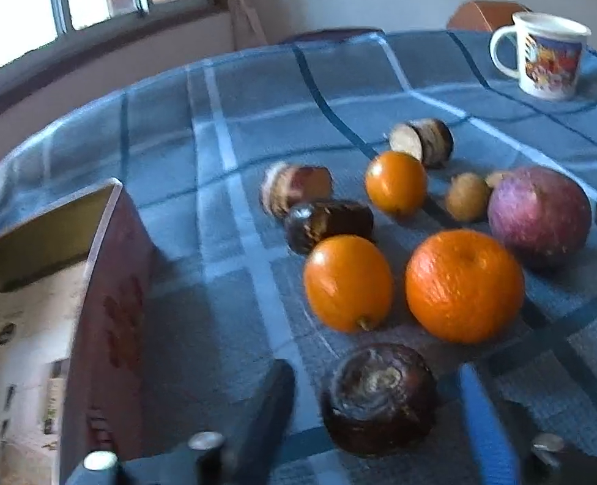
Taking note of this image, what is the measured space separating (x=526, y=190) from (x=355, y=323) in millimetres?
93

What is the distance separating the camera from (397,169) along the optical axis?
19.8 centimetres

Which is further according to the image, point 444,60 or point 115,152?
point 444,60

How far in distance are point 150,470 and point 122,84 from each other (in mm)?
1682

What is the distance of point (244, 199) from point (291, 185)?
0.179ft

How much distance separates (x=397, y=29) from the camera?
2.165m

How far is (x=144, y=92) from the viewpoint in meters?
0.384

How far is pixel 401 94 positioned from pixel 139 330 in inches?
13.72

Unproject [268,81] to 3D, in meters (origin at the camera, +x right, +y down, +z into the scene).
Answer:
(-0.039, -0.176, 0.387)

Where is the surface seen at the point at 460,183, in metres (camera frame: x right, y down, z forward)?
(0.087, -0.033, 0.189)

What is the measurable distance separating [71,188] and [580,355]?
42.1cm

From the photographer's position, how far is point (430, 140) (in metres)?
0.231

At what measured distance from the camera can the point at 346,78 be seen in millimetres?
392

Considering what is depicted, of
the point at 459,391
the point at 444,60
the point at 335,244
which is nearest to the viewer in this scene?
the point at 459,391

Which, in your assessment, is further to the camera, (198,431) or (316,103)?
(316,103)

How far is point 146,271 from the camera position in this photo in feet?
0.678

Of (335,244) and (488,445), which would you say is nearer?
(488,445)

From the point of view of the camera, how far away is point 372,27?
7.086 ft

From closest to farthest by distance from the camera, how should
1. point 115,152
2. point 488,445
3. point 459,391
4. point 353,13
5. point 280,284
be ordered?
1. point 488,445
2. point 459,391
3. point 280,284
4. point 115,152
5. point 353,13

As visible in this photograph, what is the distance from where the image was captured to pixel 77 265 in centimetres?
23.0

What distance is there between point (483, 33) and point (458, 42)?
6.0cm

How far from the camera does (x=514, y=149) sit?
24.5cm

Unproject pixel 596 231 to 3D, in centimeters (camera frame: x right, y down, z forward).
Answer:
(17.1, -1.0, 16.9)
